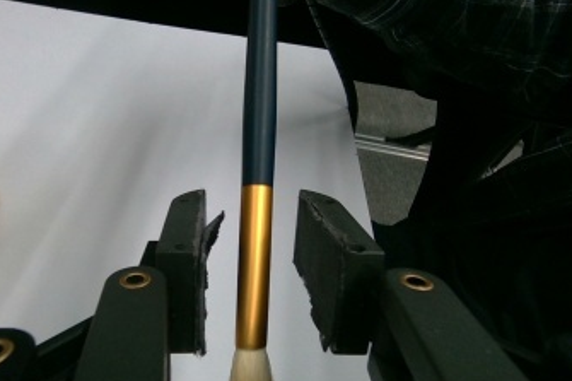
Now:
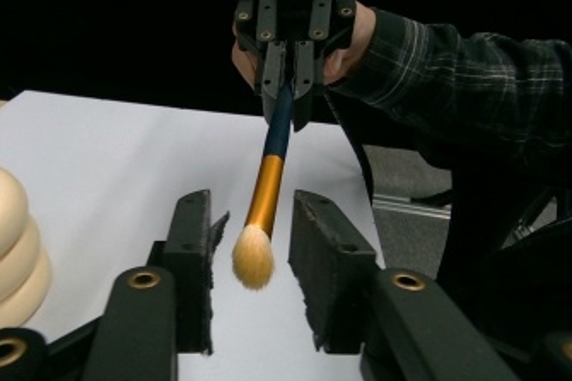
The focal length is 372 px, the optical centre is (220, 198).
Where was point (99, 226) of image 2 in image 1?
[54, 150]
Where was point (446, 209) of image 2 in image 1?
[418, 149]
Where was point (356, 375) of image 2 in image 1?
hidden
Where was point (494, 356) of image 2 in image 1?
on the gripper
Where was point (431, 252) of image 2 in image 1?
[400, 190]
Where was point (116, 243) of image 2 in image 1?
[73, 169]
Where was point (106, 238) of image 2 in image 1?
[62, 163]
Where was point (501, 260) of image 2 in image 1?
[477, 195]
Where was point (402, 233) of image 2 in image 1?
[374, 172]
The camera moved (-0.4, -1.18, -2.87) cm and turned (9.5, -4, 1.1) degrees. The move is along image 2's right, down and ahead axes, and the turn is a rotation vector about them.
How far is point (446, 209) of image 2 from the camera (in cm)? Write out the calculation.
Same point in image 1: (418, 149)
Lens distortion: small
With the camera's turn undone = (418, 149) rotated by (-9.5, 4, -1.1) degrees = (450, 206)
Shift in x = 450 - 446 = 4 px, too small to triangulate
Depth by eye: about 142.5 cm
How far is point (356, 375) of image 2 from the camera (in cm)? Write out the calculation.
Same point in image 1: hidden, so can't triangulate
Depth by eye: about 25.2 cm
